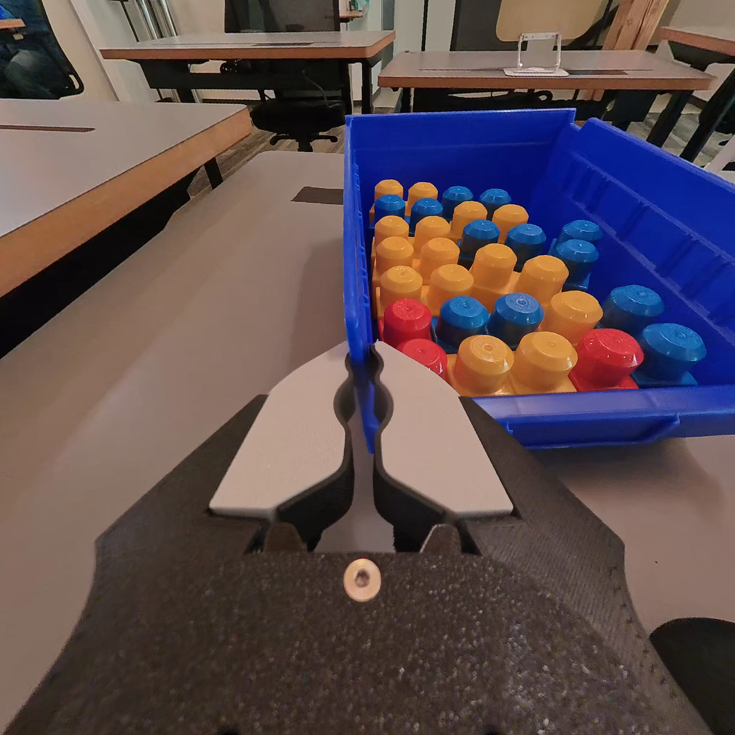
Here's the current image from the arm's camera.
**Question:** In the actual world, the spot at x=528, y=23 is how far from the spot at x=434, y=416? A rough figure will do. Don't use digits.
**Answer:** Seventy-one inches.

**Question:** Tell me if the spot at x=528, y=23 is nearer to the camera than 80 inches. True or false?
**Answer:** True.

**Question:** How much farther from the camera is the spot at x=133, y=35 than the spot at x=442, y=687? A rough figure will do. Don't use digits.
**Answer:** One hundred thirty-four inches.

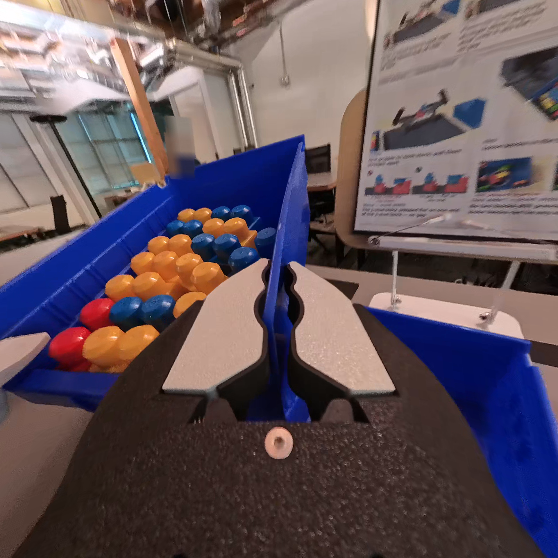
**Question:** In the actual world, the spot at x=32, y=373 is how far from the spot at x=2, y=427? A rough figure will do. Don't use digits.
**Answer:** Fifteen inches.

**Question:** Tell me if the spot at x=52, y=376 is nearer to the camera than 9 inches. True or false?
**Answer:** True.

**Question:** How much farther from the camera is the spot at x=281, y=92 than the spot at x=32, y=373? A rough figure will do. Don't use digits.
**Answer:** One hundred sixty-three inches.

